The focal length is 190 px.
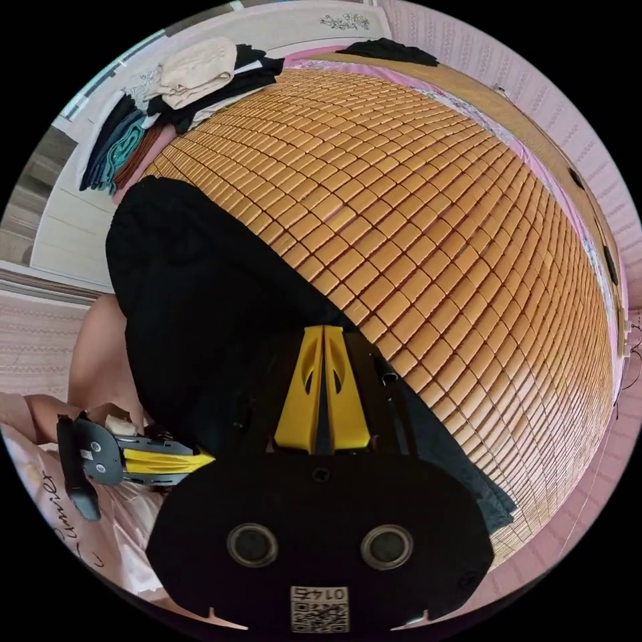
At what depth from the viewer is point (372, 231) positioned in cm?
18.7

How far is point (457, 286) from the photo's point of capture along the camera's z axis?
0.173 m

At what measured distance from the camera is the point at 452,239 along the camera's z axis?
17.5cm

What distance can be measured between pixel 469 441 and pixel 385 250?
241 millimetres

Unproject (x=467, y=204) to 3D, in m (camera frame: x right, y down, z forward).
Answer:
(0.192, -0.163, 0.173)

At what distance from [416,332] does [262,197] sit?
0.248 m

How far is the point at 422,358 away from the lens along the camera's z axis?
0.171m

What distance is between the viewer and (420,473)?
4.2 cm

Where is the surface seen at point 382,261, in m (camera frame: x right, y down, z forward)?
(0.063, -0.069, 0.183)

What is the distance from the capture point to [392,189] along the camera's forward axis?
0.614 ft

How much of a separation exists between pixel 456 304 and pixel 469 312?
20 mm

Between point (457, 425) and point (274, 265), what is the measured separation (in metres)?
0.264

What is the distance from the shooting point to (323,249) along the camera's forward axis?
0.626ft

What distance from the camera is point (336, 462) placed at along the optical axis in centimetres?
4.8

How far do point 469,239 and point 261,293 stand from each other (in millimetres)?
251

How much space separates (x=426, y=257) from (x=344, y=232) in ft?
0.309

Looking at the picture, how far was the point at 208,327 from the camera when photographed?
0.186 m

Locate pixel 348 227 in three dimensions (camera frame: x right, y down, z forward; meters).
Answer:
(0.029, -0.111, 0.190)
